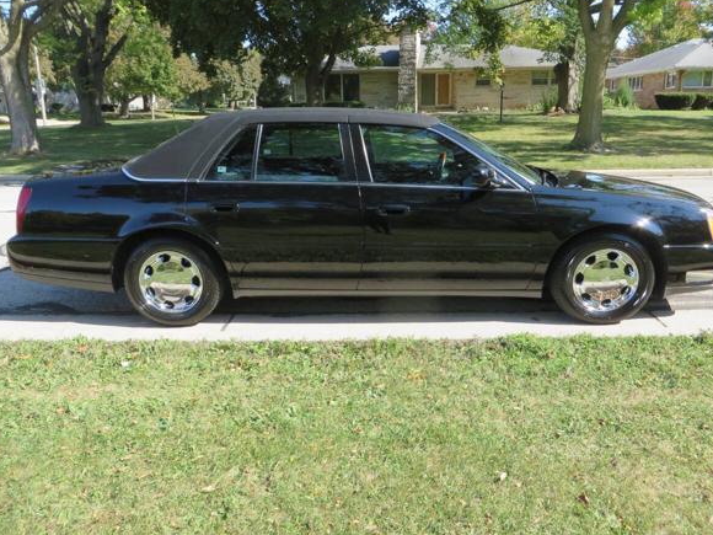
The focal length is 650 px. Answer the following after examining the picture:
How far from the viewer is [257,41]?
20733 mm

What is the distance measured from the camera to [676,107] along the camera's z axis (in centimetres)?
3975

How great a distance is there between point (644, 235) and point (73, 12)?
31.4 metres

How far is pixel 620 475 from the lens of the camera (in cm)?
292

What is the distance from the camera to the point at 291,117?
15.6ft

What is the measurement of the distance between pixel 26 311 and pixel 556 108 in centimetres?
3224

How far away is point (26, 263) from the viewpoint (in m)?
4.93

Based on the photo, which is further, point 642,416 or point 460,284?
point 460,284

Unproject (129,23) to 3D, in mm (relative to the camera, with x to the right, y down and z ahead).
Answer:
(-11461, -12307, 33012)

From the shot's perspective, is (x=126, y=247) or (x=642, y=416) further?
(x=126, y=247)

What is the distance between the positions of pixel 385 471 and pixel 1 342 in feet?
9.99

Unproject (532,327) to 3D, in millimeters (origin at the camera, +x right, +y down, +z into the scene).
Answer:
(1300, 444, 4784)

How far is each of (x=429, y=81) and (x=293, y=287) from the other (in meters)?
37.8

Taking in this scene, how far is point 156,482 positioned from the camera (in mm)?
2908

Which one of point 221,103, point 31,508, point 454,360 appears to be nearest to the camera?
point 31,508

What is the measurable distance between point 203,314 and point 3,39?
606 inches

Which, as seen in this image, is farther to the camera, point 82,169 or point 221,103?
point 221,103

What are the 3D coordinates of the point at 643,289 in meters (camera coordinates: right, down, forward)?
(2.11, 0.16, 4.74)

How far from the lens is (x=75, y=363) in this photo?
418cm

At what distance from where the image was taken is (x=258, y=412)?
11.5 ft

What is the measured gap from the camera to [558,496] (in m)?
2.78

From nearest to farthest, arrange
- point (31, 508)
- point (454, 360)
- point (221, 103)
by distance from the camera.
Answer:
point (31, 508)
point (454, 360)
point (221, 103)

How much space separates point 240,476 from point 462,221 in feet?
8.05
